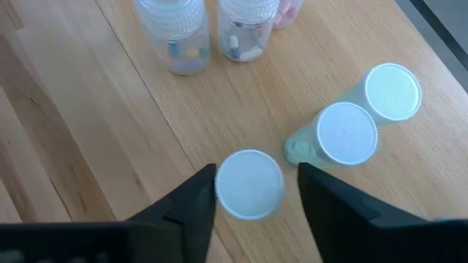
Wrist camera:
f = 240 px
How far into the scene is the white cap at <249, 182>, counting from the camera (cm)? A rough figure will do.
9 cm
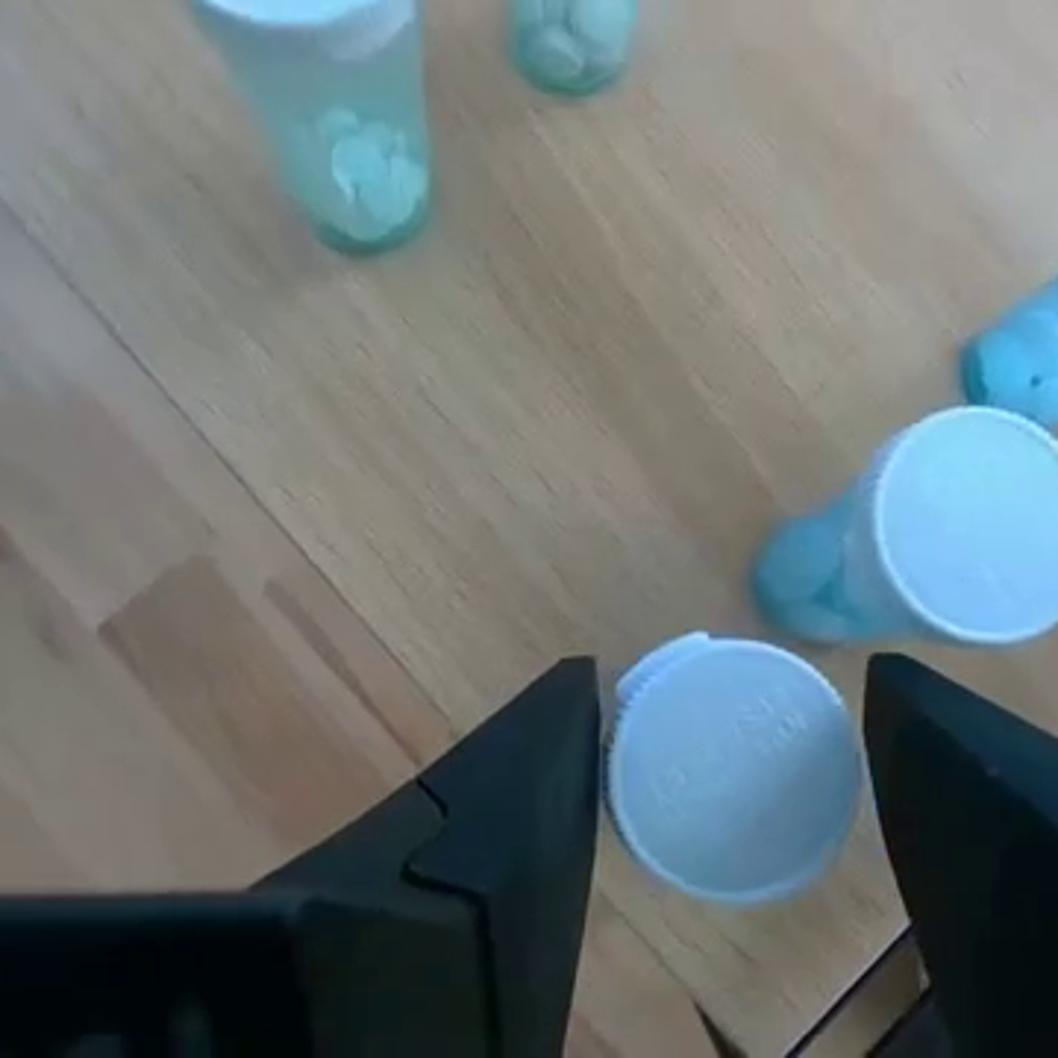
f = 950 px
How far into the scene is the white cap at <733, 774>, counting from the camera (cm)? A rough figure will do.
9 cm
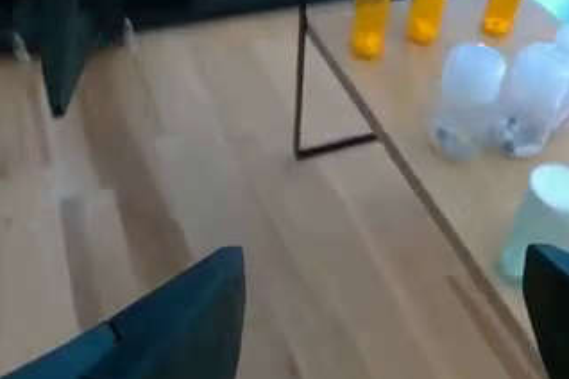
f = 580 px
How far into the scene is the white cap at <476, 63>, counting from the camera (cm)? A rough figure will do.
31 cm
